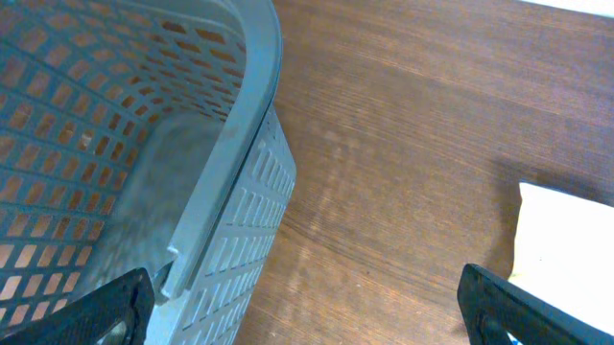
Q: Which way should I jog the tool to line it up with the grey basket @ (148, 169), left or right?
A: left
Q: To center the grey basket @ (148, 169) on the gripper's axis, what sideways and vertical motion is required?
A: 0.227 metres to the left, 0.117 metres down
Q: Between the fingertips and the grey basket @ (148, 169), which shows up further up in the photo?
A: the grey basket @ (148, 169)
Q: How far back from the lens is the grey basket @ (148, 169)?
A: roughly 0.441 metres
